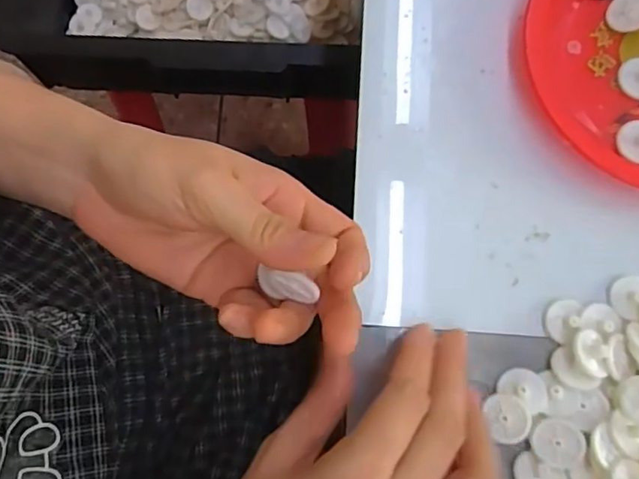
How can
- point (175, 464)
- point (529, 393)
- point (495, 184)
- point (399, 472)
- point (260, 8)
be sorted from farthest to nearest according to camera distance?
1. point (260, 8)
2. point (175, 464)
3. point (495, 184)
4. point (529, 393)
5. point (399, 472)

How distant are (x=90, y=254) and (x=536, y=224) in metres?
0.26

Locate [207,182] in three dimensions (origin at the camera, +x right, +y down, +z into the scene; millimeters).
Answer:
(-43, -22, 215)

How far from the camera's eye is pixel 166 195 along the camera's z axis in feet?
0.71

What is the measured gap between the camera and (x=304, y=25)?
46.7cm

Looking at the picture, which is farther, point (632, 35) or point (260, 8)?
point (260, 8)

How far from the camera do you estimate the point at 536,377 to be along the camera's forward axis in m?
0.27

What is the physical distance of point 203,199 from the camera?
21.5 cm

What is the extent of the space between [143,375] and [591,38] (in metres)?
0.33

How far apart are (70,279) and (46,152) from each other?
0.280ft

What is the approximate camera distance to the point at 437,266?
0.29 metres

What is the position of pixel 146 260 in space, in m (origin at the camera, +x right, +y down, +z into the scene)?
(-0.077, 0.009, 0.250)

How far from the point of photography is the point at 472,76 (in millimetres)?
308

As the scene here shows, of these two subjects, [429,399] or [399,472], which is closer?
[399,472]

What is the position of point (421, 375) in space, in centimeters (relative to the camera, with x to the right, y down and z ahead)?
(4.2, 5.6, 24.0)

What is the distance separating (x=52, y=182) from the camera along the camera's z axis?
0.25 m

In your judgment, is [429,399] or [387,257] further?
[387,257]

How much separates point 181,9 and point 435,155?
0.30 m

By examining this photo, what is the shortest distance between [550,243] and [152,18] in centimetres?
38.0

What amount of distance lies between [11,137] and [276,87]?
0.22 meters

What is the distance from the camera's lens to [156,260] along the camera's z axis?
0.821 feet

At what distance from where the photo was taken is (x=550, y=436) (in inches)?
10.33

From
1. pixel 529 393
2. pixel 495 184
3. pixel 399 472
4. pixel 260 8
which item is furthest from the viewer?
pixel 260 8
